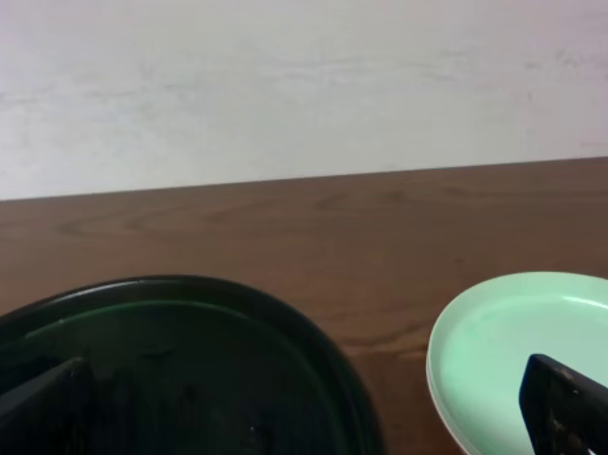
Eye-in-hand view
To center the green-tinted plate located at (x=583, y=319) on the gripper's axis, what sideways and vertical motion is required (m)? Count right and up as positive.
[+0.206, -0.113]
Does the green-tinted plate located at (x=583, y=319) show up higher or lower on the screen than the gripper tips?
higher
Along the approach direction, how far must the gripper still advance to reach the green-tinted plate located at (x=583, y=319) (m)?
0.190
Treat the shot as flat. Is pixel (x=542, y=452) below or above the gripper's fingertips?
below
